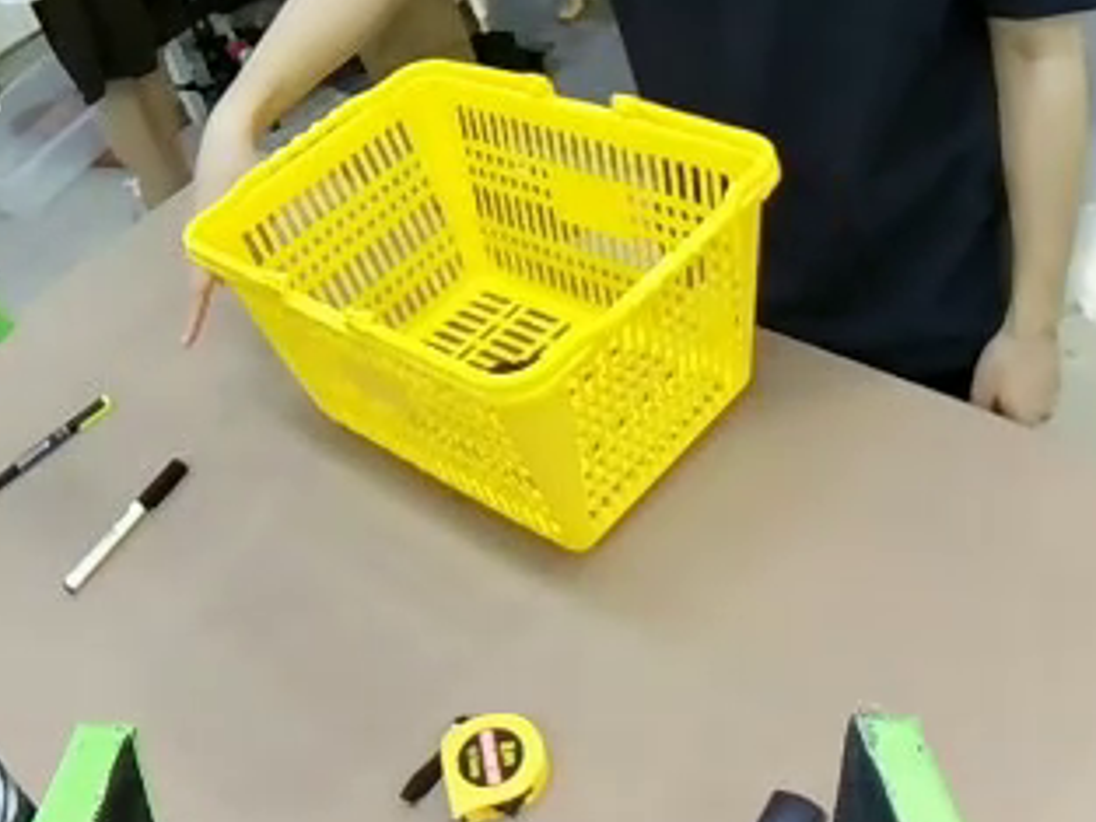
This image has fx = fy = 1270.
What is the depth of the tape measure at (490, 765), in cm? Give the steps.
Physical span ≈ 6.9 cm
Edges: (452, 815), (528, 719)
Span in the image = √((528 − 452)² + (815 − 719)²) = 122 px
Depth = focal length × physical span ÷ span in the image = 1270 × 6.9 ÷ 122 = 71.8 cm
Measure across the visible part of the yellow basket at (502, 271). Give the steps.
Physical span ≈ 36.8 cm
Edges: (297, 141), (741, 387)
Span in the image = √((741 − 297)² + (387 − 141)²) = 508 px
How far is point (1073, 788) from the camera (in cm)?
58.9
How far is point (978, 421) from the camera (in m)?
0.79
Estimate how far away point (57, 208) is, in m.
3.39
